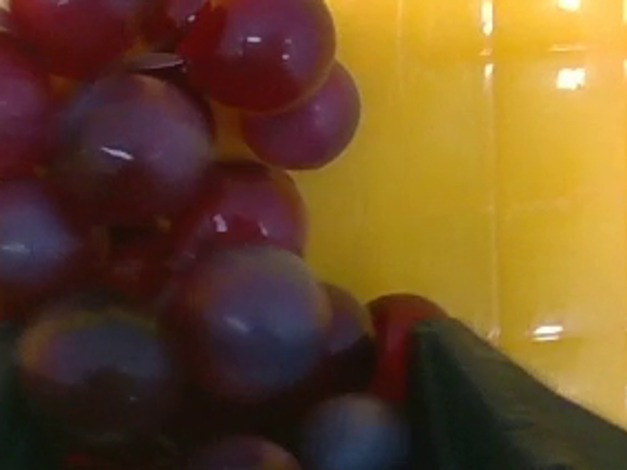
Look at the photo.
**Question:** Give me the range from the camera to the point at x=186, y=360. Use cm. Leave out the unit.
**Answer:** 11.6

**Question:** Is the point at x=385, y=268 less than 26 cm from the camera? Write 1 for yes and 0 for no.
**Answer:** 1

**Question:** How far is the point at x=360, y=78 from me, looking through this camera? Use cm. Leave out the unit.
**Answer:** 17.2

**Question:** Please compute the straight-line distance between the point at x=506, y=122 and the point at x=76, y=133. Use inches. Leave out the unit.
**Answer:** 3.5

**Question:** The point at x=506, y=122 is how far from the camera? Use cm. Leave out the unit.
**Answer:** 18.0

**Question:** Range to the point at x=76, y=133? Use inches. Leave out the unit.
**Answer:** 4.7

